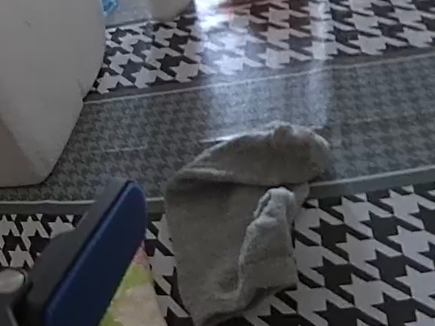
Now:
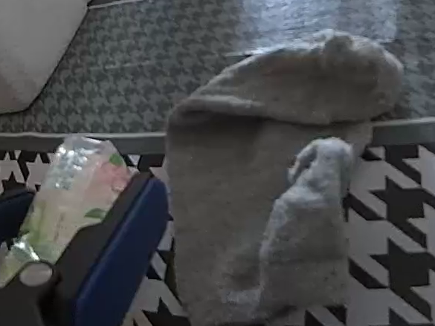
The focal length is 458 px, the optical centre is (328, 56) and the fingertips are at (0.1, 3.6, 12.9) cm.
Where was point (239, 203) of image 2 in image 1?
[221, 240]
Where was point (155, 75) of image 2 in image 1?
[149, 157]
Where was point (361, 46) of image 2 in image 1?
[299, 132]
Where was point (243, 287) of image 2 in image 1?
[227, 290]
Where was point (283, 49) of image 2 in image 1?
[245, 136]
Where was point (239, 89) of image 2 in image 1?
[216, 164]
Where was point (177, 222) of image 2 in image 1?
[177, 256]
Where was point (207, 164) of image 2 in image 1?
[197, 216]
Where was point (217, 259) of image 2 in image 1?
[208, 275]
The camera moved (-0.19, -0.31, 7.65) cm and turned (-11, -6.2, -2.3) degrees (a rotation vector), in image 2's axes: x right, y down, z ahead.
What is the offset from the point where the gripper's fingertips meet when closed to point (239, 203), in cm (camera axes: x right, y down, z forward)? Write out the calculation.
In image 1: (221, 240)
Lens distortion: too large to triangulate
Depth ≈ 14.4 cm
Right of the camera ≈ -2.9 cm
Down from the camera ≈ 4.9 cm
From the fingertips = (right, down, depth) - fingertips = (-2.9, 4.9, 14.4) - (0.1, 3.6, 12.9) = (-3.0, 1.3, 1.5) cm
Would closing now pinch that exact spot? maybe
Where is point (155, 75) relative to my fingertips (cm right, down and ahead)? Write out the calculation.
In image 1: (149, 157)
Lens distortion: too large to triangulate
Depth ≈ 20.6 cm
Right of the camera ≈ -8.2 cm
Down from the camera ≈ 0.9 cm
From the fingertips = (right, down, depth) - fingertips = (-8.2, 0.9, 20.6) - (0.1, 3.6, 12.9) = (-8.3, -2.7, 7.7) cm
Would closing now pinch that exact spot? no
